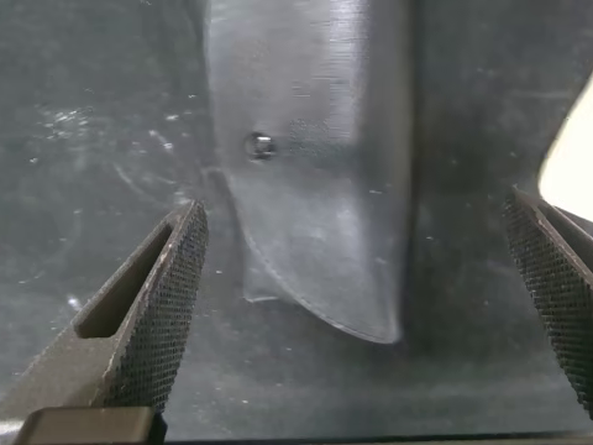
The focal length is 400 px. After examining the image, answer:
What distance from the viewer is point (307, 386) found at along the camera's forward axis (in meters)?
0.221

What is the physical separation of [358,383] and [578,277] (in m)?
0.161

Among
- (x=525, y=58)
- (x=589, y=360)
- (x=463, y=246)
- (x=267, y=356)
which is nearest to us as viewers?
(x=589, y=360)

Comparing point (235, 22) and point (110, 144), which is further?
point (110, 144)

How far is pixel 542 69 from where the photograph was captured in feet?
0.475

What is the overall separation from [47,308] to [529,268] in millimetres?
208

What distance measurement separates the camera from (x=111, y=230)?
181 mm

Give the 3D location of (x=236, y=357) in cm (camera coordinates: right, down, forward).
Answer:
(-3.1, 7.1, 21.3)

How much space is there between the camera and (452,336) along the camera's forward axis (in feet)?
0.669

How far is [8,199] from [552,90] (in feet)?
0.745

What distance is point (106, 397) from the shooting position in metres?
0.068

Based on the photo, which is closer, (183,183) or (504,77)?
(504,77)

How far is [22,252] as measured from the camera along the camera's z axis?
186 mm

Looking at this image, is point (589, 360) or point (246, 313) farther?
point (246, 313)

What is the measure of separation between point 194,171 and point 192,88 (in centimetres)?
3.3

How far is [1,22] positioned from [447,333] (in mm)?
229

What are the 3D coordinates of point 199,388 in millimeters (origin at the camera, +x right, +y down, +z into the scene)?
(-53, 92, 223)

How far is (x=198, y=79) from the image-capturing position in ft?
0.496

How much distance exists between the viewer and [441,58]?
0.145 m

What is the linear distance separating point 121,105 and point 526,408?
0.266m

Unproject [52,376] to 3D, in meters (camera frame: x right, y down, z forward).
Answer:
(-0.041, 0.026, 0.070)

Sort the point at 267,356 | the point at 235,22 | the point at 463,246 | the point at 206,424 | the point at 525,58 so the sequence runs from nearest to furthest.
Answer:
1. the point at 235,22
2. the point at 525,58
3. the point at 463,246
4. the point at 267,356
5. the point at 206,424

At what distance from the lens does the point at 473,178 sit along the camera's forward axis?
16.5cm
